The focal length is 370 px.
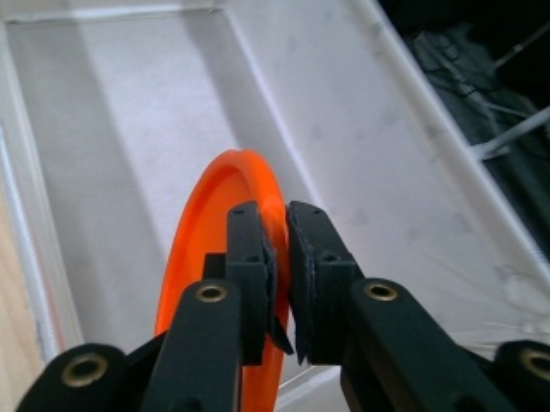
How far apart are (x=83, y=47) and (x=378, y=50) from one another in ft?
1.013

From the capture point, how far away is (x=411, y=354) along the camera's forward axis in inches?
2.34

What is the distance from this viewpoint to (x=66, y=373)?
0.055 metres

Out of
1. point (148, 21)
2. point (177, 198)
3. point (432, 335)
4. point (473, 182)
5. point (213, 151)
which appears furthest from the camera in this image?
point (148, 21)

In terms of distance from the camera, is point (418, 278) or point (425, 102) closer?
point (425, 102)

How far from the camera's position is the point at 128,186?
354 mm

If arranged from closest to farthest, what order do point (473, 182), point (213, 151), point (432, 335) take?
point (432, 335) < point (473, 182) < point (213, 151)

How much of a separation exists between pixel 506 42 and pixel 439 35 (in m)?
0.277

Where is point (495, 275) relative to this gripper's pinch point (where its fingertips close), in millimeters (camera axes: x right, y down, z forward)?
(157, 43, 166)

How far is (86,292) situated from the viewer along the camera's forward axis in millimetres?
310

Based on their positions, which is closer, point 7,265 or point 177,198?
point 7,265

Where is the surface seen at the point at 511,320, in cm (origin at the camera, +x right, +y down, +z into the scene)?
(16.5, 8.0, 27.5)

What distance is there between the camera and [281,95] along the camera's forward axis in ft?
1.420

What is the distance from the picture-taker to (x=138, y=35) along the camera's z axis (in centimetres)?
42.0

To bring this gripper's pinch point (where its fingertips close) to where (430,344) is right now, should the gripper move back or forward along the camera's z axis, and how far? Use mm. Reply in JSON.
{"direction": "back", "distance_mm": 51}

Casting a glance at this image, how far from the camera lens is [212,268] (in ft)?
0.304

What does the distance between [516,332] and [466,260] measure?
0.184 ft

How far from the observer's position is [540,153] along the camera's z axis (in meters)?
1.774

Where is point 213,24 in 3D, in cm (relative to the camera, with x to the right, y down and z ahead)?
(-7.7, -22.8, 46.2)

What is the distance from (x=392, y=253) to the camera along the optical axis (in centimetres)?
35.4

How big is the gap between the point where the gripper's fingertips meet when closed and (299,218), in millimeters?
11

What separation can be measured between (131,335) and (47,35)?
0.328 meters

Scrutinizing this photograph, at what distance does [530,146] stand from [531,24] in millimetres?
509

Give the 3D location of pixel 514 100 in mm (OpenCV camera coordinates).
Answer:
(1112, -494, 1832)

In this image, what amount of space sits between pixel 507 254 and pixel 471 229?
1.11 inches

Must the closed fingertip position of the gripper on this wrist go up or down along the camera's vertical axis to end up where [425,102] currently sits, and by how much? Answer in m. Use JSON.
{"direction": "up", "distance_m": 0.082}

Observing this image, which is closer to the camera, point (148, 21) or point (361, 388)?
point (361, 388)
